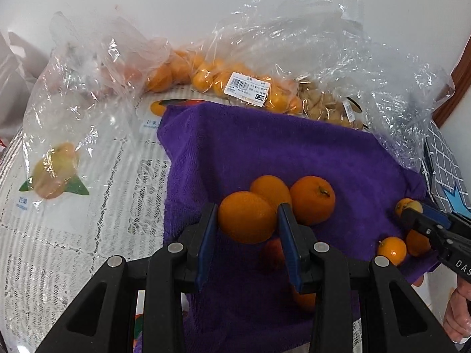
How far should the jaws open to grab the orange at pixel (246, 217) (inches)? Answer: Around 1.4 in across.
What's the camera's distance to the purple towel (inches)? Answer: The purple towel sits about 4.2 in away.
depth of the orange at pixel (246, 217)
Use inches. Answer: Approximately 4.4 in.
